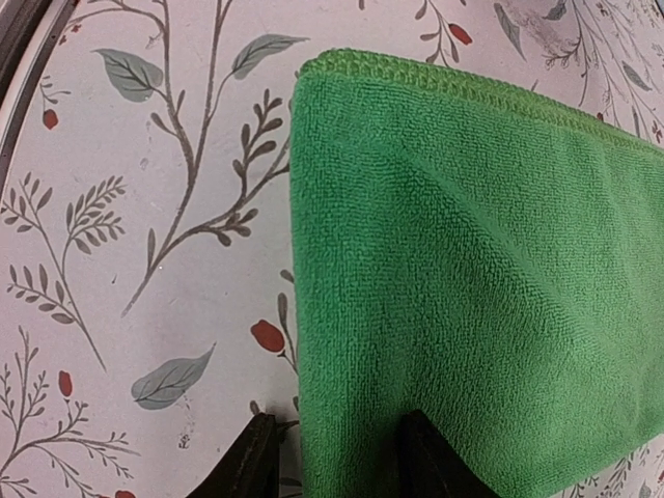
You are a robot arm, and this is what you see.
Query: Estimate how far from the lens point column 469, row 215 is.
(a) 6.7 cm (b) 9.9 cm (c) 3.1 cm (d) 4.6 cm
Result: b
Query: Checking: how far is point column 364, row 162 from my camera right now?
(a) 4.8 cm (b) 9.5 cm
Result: b
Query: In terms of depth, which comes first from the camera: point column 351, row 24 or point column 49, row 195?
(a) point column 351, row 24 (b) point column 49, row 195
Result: b
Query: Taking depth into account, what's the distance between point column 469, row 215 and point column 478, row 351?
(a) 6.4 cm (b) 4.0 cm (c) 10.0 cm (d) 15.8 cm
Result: b
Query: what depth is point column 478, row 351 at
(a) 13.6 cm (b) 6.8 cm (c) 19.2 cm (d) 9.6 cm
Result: d
